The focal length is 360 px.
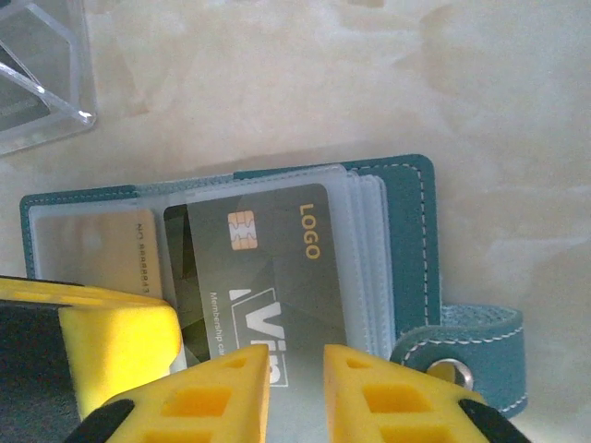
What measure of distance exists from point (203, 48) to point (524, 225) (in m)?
0.11

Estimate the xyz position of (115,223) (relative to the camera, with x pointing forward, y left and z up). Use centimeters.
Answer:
(12.7, 6.3, 0.1)

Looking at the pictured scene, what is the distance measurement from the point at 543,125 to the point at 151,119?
0.399ft

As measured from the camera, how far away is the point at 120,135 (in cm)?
13.7

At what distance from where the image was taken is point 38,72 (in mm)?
130

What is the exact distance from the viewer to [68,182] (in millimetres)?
148

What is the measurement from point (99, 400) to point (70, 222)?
7.8cm

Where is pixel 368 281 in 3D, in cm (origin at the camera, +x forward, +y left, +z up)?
(9.6, -1.9, -1.5)

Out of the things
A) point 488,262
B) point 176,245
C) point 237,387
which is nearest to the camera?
point 237,387

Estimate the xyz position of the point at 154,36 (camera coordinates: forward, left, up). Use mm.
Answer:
(128, 50, 67)

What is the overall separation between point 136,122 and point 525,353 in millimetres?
144

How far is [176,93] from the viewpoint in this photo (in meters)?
0.13

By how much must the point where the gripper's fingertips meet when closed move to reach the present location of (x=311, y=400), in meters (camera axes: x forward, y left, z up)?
(0.010, -0.004, -0.015)

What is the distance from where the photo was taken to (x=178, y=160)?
0.13m

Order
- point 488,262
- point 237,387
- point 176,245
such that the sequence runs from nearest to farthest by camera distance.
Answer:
point 237,387, point 488,262, point 176,245

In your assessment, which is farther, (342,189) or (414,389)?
(342,189)

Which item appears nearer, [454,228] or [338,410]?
[338,410]

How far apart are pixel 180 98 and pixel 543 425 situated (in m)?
0.14

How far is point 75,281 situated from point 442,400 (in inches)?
5.26

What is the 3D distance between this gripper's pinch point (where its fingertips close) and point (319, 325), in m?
0.01

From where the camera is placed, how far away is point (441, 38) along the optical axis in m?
0.10

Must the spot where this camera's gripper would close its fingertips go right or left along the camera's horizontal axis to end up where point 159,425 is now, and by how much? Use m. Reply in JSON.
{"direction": "left", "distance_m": 0.022}

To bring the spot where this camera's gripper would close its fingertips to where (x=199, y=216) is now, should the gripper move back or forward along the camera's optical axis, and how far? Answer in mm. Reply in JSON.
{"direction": "forward", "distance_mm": 20}

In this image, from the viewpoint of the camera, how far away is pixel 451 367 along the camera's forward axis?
74mm

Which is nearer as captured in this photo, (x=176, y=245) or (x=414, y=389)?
(x=414, y=389)

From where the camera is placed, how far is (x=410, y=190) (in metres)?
0.10

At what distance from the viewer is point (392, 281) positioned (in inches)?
3.80
